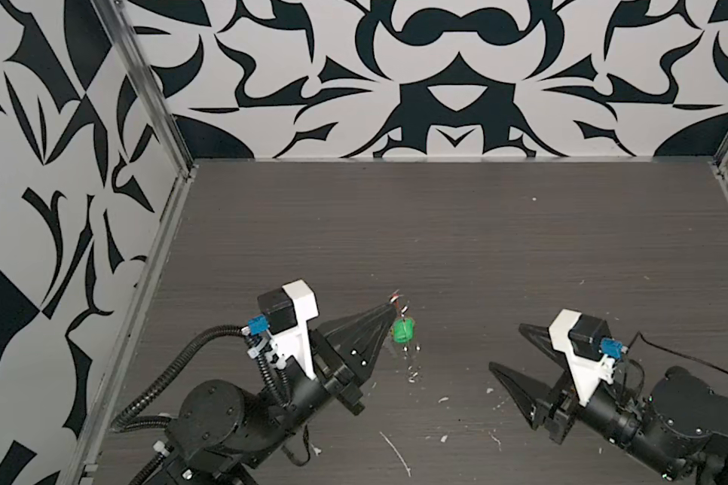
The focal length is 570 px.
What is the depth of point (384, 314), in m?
0.602
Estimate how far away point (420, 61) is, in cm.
109.6
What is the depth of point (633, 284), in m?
1.041
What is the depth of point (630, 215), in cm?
114.8
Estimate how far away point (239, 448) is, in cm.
50.8
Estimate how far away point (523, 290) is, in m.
1.024
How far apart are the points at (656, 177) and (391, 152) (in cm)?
58.1
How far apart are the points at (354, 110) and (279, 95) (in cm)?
15.0
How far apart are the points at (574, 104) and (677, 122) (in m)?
0.229
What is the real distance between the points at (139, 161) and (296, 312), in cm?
75.9
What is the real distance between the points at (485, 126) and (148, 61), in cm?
67.4
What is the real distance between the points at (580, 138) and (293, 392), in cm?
89.2
